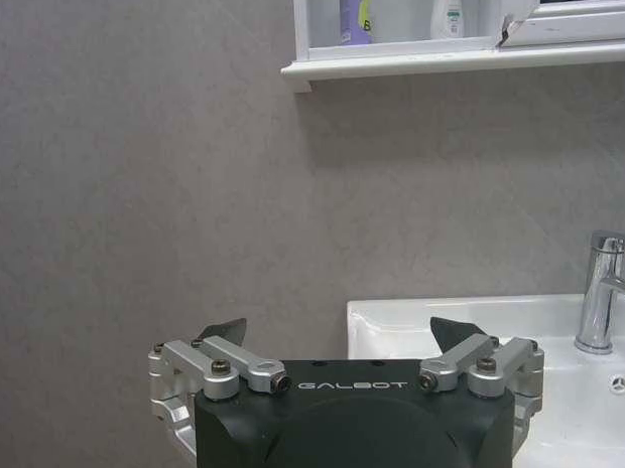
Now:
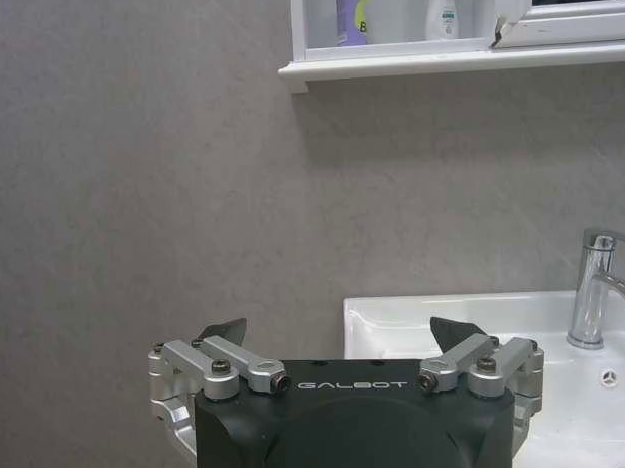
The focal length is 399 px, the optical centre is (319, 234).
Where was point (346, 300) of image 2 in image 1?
[349, 303]
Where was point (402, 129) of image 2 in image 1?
[406, 129]
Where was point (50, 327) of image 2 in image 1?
[50, 329]
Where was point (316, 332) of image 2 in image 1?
[318, 335]
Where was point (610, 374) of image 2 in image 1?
[620, 380]
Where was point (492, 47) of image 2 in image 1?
[499, 46]
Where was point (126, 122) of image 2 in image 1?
[127, 122]
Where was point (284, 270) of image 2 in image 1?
[286, 272]
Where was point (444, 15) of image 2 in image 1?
[449, 14]
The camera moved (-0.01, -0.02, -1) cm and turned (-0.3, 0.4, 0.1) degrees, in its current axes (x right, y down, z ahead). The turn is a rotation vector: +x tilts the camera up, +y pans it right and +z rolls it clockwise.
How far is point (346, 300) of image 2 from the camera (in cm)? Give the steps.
Same point in image 1: (349, 303)
Lens distortion: small
Corrected for the turn = (349, 303) rotated by (0.3, -0.4, -0.1) degrees = (346, 301)
Disparity in y = 301 - 300 = 1 px, too small to triangulate
Depth ≈ 71.9 cm
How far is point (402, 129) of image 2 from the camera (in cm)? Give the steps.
Same point in image 1: (406, 129)
Lens distortion: small
Corrected for the turn = (406, 129) rotated by (0.3, -0.4, -0.1) degrees = (403, 127)
Disparity in y = 127 - 129 = -2 px, too small to triangulate
Depth ≈ 67.0 cm
